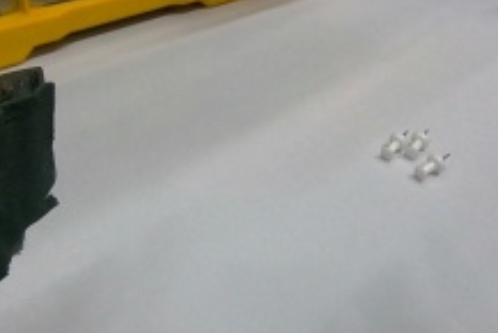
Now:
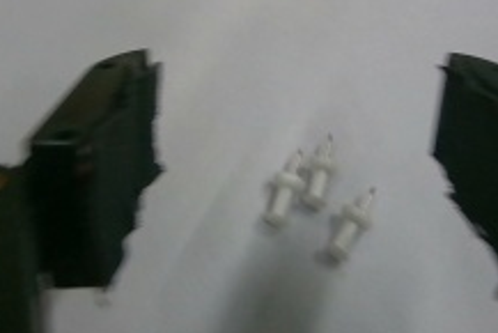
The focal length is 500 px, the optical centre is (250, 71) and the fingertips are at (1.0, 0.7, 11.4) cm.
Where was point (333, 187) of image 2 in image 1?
[426, 149]
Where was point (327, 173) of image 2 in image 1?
[422, 141]
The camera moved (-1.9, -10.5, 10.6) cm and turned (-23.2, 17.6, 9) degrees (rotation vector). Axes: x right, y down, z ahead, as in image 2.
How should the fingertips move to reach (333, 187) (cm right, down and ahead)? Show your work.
Same point in image 1: (426, 149)
Lens distortion: small
With the camera's turn undone = (426, 149) rotated by (23.2, -17.6, -9) degrees = (260, -72)
Disparity in y = -72 - 187 = -259 px
Pixels from centre = -72 - 71 = -143 px
Depth = (focal length × move down - pixels from centre × move ahead) / disparity = (500 × (-10.5) - (-143) × 10.6) / (-259) = (-5250 - (-1515.8)) / (-259) = -3734.2 / (-259) = 14.4 cm
Right of the camera = (x - centre x) × depth / focal length = (333 - 250) × 14.4 / 500 = 2.4 cm
Down from the camera = (y - centre y) × depth / focal length = (187 - 71) × 14.4 / 500 = 3.3 cm
Offset = (right, down, depth) - fingertips = (2.4, 3.3, 14.4) - (1.0, 0.7, 11.4) = (1.4, 2.6, 3.0) cm
Between the fingers? no
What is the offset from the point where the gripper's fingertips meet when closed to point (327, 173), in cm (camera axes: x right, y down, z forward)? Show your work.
Same point in image 1: (422, 141)
Lens distortion: small
With the camera's turn undone = (422, 141) rotated by (23.2, -17.6, -9) degrees = (256, -80)
Disparity in y = -80 - 173 = -253 px
Pixels from centre = -80 - 71 = -151 px
Depth = (focal length × move down - pixels from centre × move ahead) / disparity = (500 × (-10.5) - (-151) × 10.6) / (-253) = (-5250 - (-1600.6)) / (-253) = -3649.4 / (-253) = 14.4 cm
Right of the camera = (x - centre x) × depth / focal length = (327 - 250) × 14.4 / 500 = 2.2 cm
Down from the camera = (y - centre y) × depth / focal length = (173 - 71) × 14.4 / 500 = 2.9 cm
Offset = (right, down, depth) - fingertips = (2.2, 2.9, 14.4) - (1.0, 0.7, 11.4) = (1.2, 2.2, 3.0) cm
Between the fingers? no
